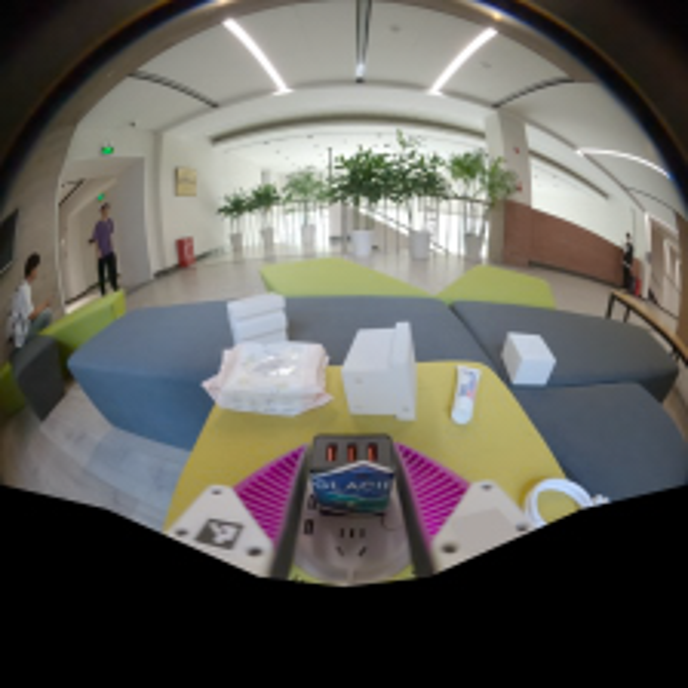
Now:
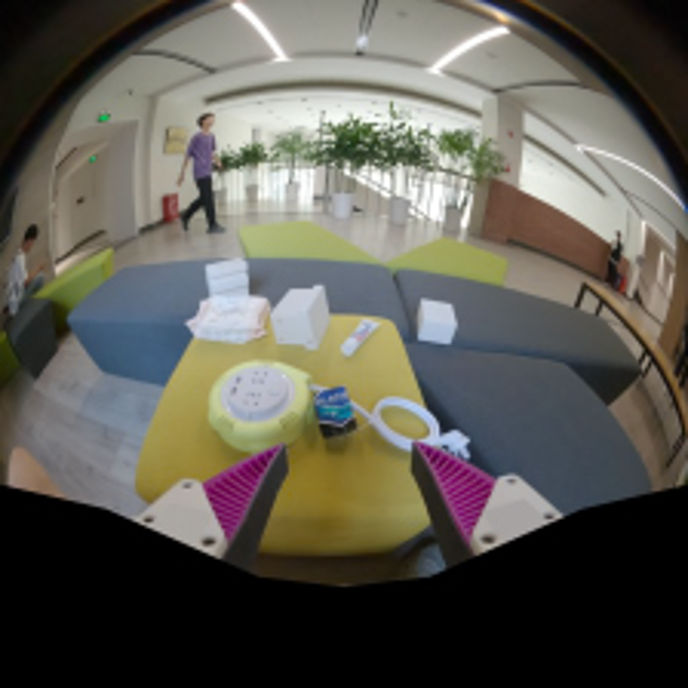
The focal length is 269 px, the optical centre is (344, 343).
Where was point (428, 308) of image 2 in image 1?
[519, 343]
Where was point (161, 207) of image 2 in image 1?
[176, 251]
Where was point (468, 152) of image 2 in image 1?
[479, 175]
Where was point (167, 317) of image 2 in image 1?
[183, 370]
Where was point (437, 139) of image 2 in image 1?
[448, 165]
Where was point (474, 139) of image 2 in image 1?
[484, 160]
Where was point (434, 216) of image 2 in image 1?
[454, 248]
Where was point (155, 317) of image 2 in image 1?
[163, 371]
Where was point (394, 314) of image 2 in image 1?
[477, 355]
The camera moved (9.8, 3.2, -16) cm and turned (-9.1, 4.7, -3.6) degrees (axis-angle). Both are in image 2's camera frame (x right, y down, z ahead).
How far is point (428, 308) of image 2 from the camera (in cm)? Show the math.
Same point in image 1: (519, 343)
Lens distortion: too large to triangulate
Depth ≈ 60.5 cm
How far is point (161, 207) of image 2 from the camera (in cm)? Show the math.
Same point in image 1: (176, 251)
Lens distortion: too large to triangulate
Depth ≈ 350.1 cm
